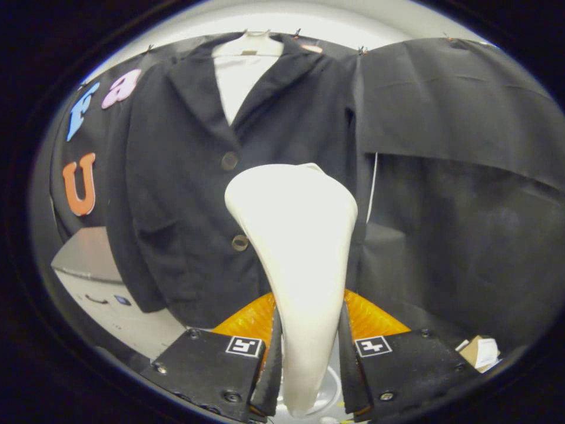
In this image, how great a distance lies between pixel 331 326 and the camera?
9.0cm

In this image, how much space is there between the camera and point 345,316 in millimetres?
94

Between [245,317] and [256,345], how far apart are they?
34 mm

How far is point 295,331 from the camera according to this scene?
89 mm

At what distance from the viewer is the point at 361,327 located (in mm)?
79

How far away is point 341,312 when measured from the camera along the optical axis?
10.1 cm

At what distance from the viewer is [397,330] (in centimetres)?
6.6

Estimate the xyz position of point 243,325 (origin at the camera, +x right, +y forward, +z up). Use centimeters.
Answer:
(-2.5, 8.6, -7.2)

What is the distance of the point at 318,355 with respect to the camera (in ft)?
0.266

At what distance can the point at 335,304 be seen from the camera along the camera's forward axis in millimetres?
100

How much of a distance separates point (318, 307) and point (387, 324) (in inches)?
1.69

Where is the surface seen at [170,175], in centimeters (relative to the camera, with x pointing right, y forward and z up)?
(-16.0, 23.0, 5.7)

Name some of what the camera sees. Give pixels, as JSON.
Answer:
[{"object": "small cardboard scrap", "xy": [479, 350]}, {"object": "black draped cloth", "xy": [461, 118]}, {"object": "glossy white plastic garment steamer", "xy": [296, 235]}, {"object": "pale hanger", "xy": [248, 44]}]
